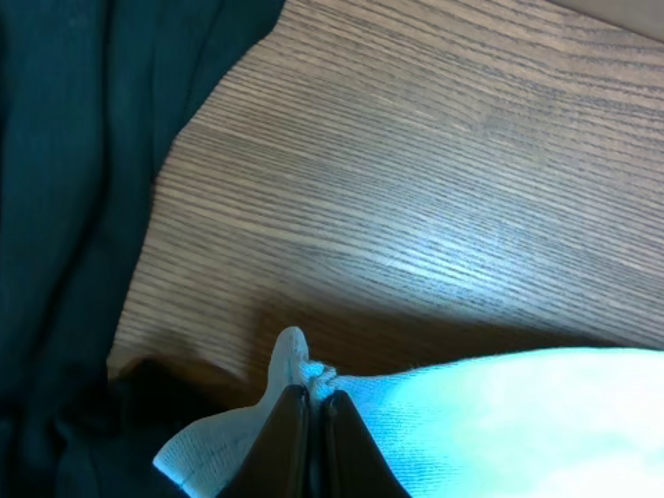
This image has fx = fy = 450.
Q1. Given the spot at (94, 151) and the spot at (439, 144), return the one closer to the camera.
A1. The spot at (94, 151).

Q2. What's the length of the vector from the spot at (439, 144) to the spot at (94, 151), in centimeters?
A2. ~17.4 centimetres.

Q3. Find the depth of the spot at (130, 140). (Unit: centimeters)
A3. ~21.7 centimetres.

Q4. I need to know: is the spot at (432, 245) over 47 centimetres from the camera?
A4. No.

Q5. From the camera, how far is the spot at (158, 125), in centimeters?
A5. ~22.5 centimetres.

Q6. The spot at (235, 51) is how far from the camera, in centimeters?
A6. ~23.6 centimetres.

